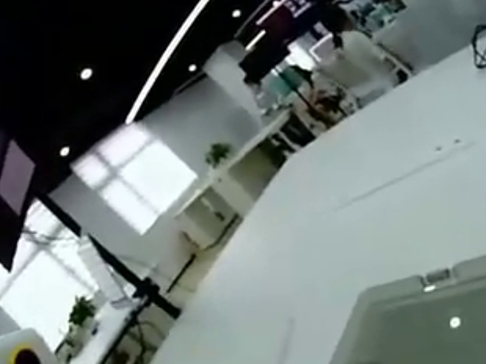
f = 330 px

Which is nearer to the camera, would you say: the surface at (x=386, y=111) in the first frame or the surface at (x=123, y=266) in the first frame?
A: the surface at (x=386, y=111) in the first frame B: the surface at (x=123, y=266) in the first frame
A: the surface at (x=386, y=111) in the first frame
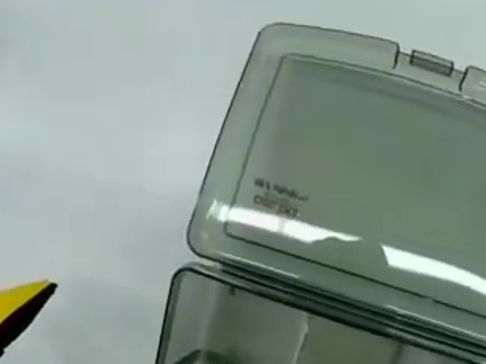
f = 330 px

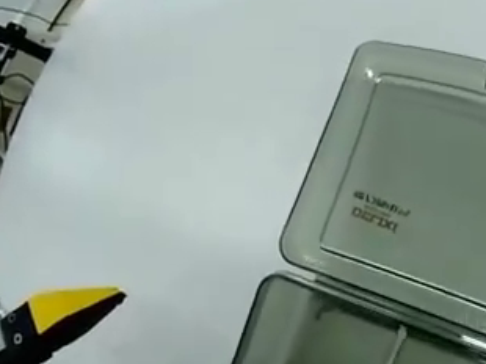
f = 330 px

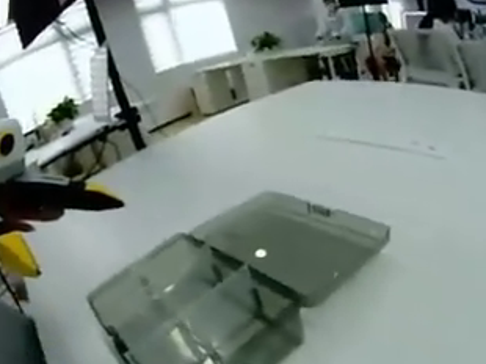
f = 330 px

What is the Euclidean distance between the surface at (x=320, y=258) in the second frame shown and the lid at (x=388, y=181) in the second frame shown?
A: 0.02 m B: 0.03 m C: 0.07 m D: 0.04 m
D: 0.04 m
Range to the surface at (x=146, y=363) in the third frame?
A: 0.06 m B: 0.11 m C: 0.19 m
C: 0.19 m
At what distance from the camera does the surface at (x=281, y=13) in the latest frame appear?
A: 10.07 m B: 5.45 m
B: 5.45 m
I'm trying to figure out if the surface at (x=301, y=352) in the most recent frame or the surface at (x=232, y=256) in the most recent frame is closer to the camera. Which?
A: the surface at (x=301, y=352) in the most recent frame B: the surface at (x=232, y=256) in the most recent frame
A: the surface at (x=301, y=352) in the most recent frame
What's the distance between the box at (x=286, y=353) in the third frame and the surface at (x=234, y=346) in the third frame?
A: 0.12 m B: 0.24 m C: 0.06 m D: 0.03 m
D: 0.03 m
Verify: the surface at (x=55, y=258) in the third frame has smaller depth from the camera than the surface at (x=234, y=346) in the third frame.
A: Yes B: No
B: No
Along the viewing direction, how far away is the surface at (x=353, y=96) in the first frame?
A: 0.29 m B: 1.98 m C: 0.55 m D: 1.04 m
B: 1.98 m
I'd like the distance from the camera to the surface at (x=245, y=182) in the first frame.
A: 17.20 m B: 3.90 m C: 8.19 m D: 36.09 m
B: 3.90 m
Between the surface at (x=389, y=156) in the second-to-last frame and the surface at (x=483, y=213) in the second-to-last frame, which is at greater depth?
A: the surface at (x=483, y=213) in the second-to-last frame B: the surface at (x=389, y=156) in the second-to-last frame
B: the surface at (x=389, y=156) in the second-to-last frame
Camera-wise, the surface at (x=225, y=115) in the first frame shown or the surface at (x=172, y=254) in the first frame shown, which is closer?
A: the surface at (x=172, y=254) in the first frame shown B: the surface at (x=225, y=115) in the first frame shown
A: the surface at (x=172, y=254) in the first frame shown
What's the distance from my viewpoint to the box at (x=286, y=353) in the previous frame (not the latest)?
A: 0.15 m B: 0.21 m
A: 0.15 m
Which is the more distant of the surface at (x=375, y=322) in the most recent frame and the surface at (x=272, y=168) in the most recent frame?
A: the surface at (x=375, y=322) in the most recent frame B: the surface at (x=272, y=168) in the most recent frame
B: the surface at (x=272, y=168) in the most recent frame
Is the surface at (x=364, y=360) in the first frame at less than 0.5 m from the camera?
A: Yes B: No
A: Yes
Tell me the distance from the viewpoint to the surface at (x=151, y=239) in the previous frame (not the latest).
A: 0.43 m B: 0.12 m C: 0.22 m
C: 0.22 m
